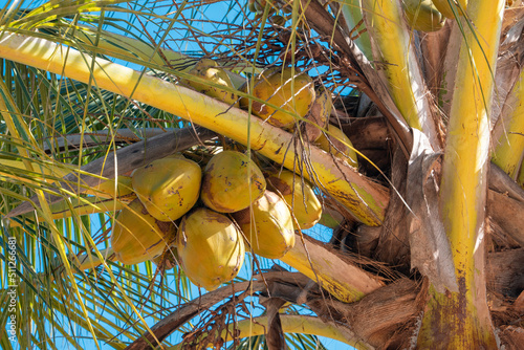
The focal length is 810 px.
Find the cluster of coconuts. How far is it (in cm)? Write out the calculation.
Position in the image: (212, 214)
Edge pixels: (113, 224), (321, 205)
Size in pixels = sqrt((321 - 113)^2 + (224 - 205)^2) = 209 px
True size: about 58.2 cm
Distance from the camera = focal length * true size / size in pixels = 810 * 58.2 / 209 = 225.6 cm
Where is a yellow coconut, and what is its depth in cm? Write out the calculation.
Position in the image: (210, 247)
Edge pixels: (199, 208), (219, 285)
Size in pixels = sqrt((219 - 199)^2 + (285 - 208)^2) = 80 px
True size: about 22.0 cm
Distance from the camera = focal length * true size / size in pixels = 810 * 22.0 / 80 = 222.8 cm
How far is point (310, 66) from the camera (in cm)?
243.4
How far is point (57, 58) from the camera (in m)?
2.055
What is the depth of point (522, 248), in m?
2.640
